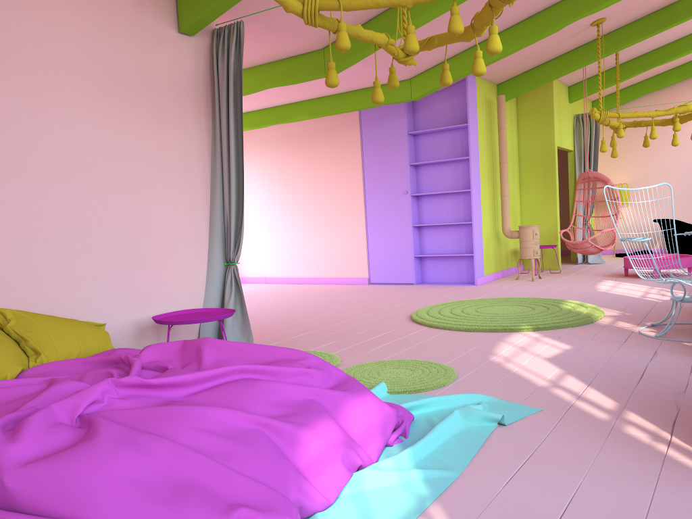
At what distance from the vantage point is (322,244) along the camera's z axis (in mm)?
10235

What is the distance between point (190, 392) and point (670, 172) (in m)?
12.1

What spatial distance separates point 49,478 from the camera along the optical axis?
1779 millimetres

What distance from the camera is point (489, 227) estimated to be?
923 cm

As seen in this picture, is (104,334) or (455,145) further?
(455,145)

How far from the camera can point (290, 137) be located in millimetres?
10384

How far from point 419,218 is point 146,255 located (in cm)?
559

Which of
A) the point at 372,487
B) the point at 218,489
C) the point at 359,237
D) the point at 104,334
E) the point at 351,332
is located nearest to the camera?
the point at 218,489

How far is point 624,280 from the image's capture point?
27.6 feet

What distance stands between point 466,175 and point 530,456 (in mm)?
6757

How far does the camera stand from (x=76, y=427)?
219 centimetres

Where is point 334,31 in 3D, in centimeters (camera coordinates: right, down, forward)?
(-8, -161, 411)

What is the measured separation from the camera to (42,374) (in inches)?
119

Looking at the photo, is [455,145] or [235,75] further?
[455,145]

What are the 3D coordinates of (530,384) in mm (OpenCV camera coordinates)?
(1135, 723, 3680)

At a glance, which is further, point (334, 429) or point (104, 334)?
point (104, 334)

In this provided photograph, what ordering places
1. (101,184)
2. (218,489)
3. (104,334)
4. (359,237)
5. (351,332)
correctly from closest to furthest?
(218,489) → (104,334) → (101,184) → (351,332) → (359,237)

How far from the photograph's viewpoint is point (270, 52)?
6.50 metres

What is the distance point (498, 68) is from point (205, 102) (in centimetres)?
525

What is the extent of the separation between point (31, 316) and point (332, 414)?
1971mm

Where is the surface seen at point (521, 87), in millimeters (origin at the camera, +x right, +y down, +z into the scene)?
(2734, -2789, 9342)

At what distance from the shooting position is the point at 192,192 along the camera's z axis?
16.2ft

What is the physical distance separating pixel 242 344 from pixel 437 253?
6595mm
